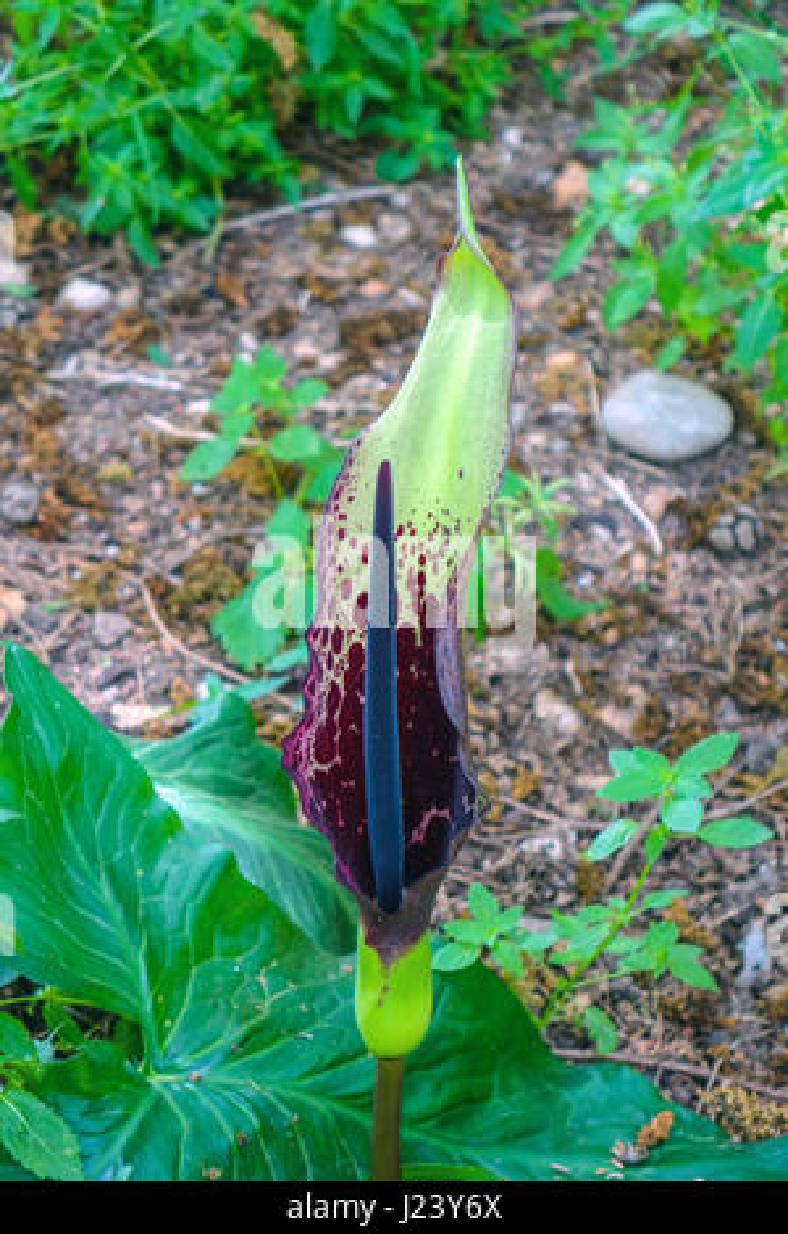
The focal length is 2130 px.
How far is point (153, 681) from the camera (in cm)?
96.4
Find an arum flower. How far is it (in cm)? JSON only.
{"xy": [403, 631], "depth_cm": 61.1}
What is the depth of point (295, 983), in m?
0.72
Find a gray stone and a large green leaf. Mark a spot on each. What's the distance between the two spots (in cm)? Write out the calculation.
Gray stone: pixel (665, 416), depth ≈ 109.5 cm
Large green leaf: pixel (253, 817), depth ≈ 79.4 cm
Difference across the image ≈ 26.1 cm
Depth difference = 109.5 − 79.4 = 30.1 cm
Distance = √(difference across the image² + depth difference²) = √(26.1² + 30.1²) = 39.8 cm
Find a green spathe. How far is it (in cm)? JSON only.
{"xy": [395, 999], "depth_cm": 62.9}
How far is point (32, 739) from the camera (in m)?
0.70
